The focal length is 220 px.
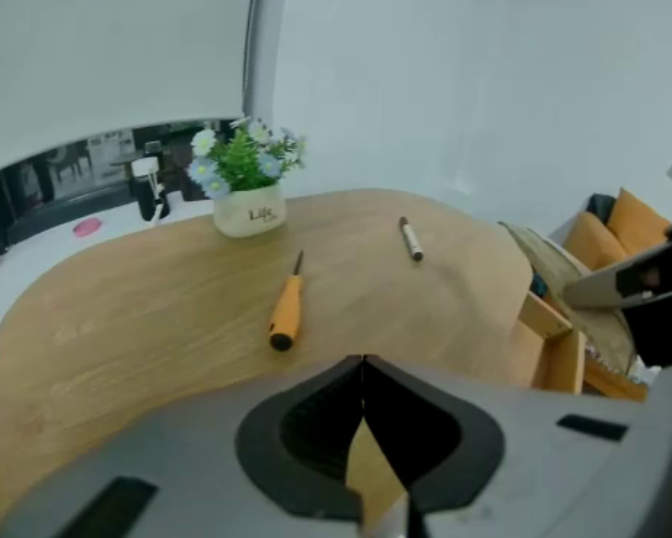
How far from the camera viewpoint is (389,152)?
79.0cm

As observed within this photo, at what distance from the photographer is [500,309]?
26.1 centimetres

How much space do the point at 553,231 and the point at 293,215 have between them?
48.44 inches

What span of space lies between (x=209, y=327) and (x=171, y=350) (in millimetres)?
44

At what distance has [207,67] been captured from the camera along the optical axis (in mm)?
394

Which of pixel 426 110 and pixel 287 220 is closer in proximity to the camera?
pixel 287 220

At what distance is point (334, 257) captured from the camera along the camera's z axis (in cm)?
33.1

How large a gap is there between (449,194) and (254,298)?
1.247m

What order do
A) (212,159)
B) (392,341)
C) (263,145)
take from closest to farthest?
(392,341), (212,159), (263,145)

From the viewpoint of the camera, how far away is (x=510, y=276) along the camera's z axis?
1.070ft

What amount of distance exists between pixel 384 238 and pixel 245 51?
633mm

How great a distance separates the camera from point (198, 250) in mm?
312

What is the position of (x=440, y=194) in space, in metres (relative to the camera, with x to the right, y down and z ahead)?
(0.620, -0.436, 1.162)

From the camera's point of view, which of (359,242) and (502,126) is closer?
(359,242)

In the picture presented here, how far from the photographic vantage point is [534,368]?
0.977 feet

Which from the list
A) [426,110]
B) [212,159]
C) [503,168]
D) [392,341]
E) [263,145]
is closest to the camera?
[392,341]

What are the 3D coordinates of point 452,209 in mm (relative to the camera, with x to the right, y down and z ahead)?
(337, -169, 565)

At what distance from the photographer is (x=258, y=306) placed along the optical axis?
0.244 m

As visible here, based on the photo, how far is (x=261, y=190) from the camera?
1.064ft

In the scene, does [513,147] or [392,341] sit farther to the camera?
[513,147]

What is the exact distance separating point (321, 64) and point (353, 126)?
0.732 feet

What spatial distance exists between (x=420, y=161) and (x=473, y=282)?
863 mm

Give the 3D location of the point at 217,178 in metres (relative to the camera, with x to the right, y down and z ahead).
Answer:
(-0.151, -0.110, 0.248)
